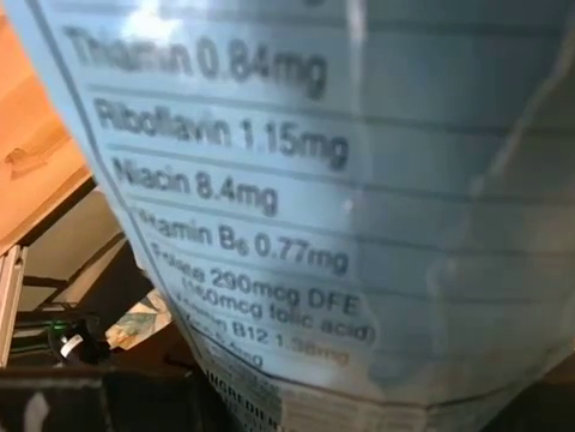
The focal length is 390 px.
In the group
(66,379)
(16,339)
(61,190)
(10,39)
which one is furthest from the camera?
(16,339)

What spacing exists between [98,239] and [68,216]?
86 mm

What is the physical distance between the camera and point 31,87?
308 mm

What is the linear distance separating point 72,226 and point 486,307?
0.506 m

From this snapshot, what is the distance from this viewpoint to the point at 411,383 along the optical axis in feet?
0.190

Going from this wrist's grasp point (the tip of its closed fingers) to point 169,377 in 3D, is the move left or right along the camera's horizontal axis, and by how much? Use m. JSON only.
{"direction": "left", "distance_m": 0.027}

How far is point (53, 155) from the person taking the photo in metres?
0.372

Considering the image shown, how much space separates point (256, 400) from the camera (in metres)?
0.063

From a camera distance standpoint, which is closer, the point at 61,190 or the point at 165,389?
the point at 165,389

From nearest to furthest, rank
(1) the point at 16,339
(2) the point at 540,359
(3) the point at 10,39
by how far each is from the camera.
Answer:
(2) the point at 540,359, (3) the point at 10,39, (1) the point at 16,339

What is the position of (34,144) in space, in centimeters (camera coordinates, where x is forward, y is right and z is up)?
(34.9, -22.6, 6.4)

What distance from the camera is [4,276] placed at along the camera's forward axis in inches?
16.87

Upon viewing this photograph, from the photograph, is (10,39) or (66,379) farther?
(10,39)

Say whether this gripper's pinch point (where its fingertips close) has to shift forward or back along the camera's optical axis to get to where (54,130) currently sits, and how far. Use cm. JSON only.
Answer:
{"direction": "forward", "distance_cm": 24.4}

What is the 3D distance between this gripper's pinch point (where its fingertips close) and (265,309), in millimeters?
55

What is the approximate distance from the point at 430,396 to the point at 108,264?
0.615 metres

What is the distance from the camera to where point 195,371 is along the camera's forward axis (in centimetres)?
5.8

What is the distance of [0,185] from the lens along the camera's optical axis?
0.354 meters

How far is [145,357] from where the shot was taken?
0.199ft

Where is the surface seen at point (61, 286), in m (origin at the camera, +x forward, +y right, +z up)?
(0.546, -0.316, -0.098)

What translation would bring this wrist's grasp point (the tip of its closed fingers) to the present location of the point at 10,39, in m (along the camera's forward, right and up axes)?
(0.163, -0.205, 0.143)

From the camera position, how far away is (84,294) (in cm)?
60.7

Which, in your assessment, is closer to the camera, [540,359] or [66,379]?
[66,379]

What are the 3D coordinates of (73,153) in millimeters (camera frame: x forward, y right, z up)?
(387, -212, 62)

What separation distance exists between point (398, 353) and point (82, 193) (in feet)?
1.503

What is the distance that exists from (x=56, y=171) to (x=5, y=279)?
0.475ft
